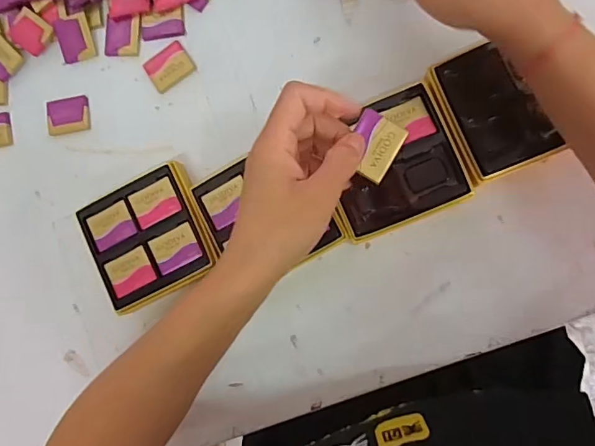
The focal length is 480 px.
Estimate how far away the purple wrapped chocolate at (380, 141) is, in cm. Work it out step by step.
Edges: (389, 120), (358, 173)
True size ~ 4.0 cm
Size in the image = sqrt((389 - 358)**2 + (173 - 120)**2) = 61 px
Depth = focal length * true size / size in the image = 480 * 4.0 / 61 = 31.5 cm
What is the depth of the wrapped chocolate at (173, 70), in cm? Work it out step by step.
Edges: (150, 80), (188, 53)
True size ~ 4.1 cm
Size in the image = sqrt((188 - 150)**2 + (80 - 53)**2) = 47 px
Depth = focal length * true size / size in the image = 480 * 4.1 / 47 = 41.9 cm
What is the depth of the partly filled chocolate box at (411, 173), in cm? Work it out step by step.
Edges: (339, 207), (459, 155)
True size ~ 10.3 cm
Size in the image = sqrt((459 - 339)**2 + (207 - 155)**2) = 131 px
Depth = focal length * true size / size in the image = 480 * 10.3 / 131 = 37.7 cm
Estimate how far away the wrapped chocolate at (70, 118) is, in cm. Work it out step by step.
Edges: (46, 119), (89, 111)
True size ~ 4.0 cm
Size in the image = sqrt((89 - 46)**2 + (119 - 111)**2) = 44 px
Depth = focal length * true size / size in the image = 480 * 4.0 / 44 = 43.6 cm
